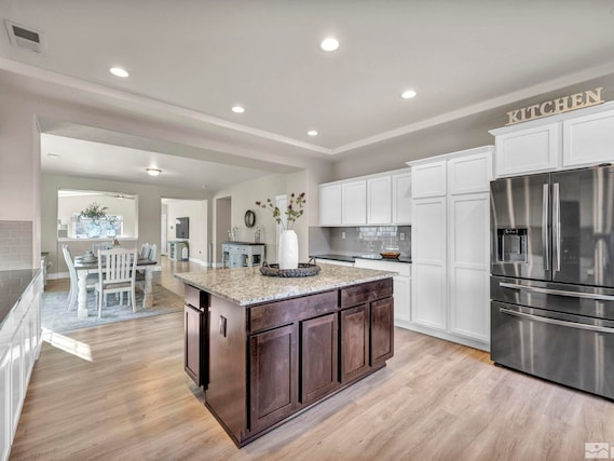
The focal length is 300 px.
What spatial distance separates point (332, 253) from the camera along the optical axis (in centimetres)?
560

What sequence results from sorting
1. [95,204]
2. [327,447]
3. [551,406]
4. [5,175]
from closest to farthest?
[327,447] → [551,406] → [5,175] → [95,204]

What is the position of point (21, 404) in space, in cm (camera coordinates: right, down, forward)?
(-179, 109, 184)

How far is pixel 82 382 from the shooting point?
2.45 m

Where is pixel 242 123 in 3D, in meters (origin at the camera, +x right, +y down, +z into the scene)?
(-0.82, -1.36, 3.75)

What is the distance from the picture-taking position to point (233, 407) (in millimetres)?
1821

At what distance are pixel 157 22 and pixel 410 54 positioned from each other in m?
1.83

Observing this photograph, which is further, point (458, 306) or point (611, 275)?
point (458, 306)

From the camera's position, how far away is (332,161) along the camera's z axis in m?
5.51

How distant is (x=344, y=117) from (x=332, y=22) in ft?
5.46

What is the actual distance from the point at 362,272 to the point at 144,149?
3.33m

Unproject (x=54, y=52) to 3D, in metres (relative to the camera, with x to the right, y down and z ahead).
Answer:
(-1.93, -1.36, 2.24)

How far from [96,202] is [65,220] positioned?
4.02ft

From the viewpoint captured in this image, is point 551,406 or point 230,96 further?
point 230,96

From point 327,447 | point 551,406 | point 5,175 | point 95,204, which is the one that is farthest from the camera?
point 95,204

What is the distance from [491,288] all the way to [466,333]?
66 cm

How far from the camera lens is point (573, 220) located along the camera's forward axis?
7.82 ft

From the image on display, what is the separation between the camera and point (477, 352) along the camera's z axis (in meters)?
3.15

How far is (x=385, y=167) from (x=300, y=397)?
12.2 feet

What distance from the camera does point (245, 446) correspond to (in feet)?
5.80

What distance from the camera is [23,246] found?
8.88ft

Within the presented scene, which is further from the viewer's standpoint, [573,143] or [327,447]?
[573,143]

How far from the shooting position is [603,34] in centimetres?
207
